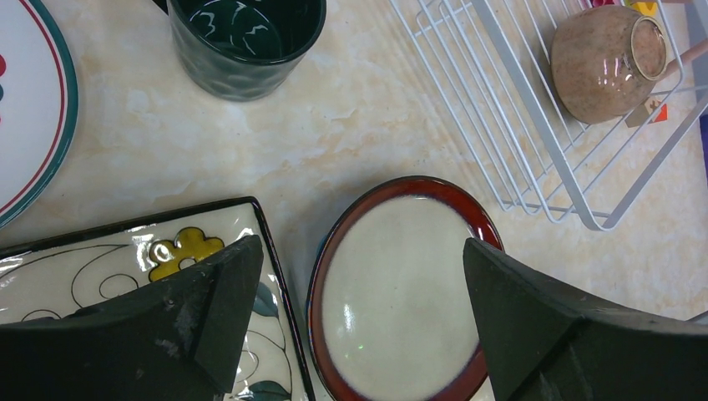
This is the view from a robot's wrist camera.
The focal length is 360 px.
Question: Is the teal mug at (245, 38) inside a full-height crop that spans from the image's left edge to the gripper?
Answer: Yes.

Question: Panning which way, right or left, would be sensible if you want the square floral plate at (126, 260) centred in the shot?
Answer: Left.

